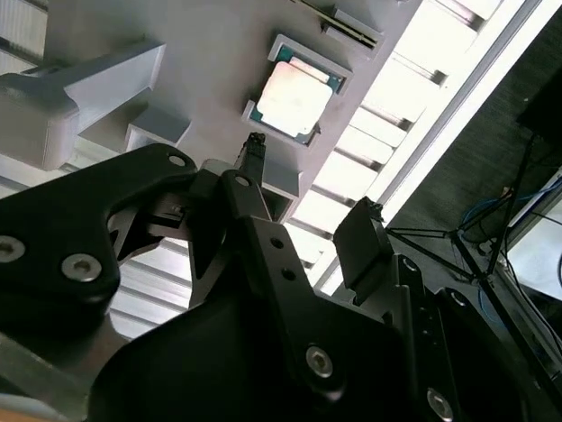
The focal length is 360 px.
the point at 164,233 depth (from camera): 4.1 in
depth to the point at 474,88: 10.2 in
the point at 315,371 depth (from camera): 2.4 in
depth gap the point at 467,11 vs the point at 261,213: 5.2 in
